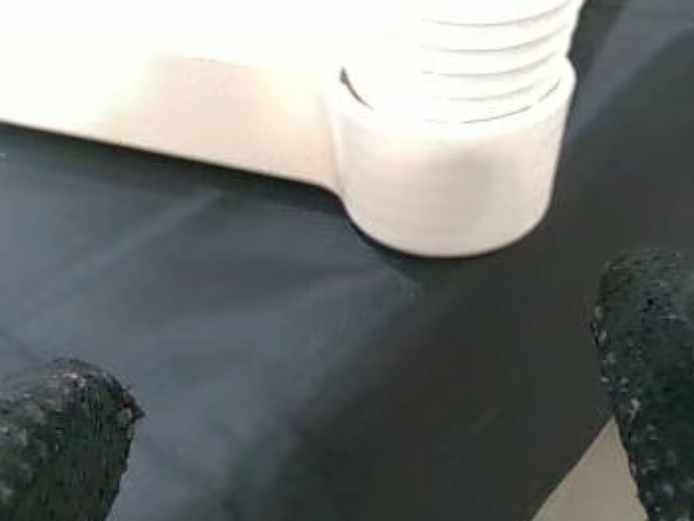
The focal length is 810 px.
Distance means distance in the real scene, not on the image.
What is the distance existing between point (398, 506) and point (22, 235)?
5.24 inches

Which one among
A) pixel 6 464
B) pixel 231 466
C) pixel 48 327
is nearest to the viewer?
pixel 6 464

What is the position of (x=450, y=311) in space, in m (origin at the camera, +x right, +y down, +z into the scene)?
(0.025, 0.013, 0.199)

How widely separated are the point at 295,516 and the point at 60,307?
83 mm

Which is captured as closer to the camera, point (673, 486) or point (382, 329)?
point (673, 486)

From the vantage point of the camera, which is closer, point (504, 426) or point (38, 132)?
point (504, 426)

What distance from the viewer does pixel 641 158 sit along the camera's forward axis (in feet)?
0.836

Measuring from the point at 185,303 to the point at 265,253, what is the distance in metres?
0.026

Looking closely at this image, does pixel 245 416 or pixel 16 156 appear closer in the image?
pixel 245 416

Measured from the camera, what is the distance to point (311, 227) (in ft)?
0.723

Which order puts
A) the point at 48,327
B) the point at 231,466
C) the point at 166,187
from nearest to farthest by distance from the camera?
the point at 231,466, the point at 48,327, the point at 166,187

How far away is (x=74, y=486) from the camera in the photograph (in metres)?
0.080

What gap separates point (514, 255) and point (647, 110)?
0.268 ft

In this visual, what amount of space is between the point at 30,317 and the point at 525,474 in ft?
0.491

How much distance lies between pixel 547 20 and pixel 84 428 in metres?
0.128

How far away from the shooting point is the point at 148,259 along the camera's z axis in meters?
0.218

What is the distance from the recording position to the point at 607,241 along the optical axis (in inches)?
9.70

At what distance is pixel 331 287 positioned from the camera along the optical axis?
0.660 ft

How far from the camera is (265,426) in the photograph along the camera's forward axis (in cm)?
17.4

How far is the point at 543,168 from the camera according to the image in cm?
19.7

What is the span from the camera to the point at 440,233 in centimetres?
19.8

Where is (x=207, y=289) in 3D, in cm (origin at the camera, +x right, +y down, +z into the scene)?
(-3.6, 0.7, 20.5)

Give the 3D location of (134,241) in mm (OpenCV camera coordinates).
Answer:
(-60, -5, 225)
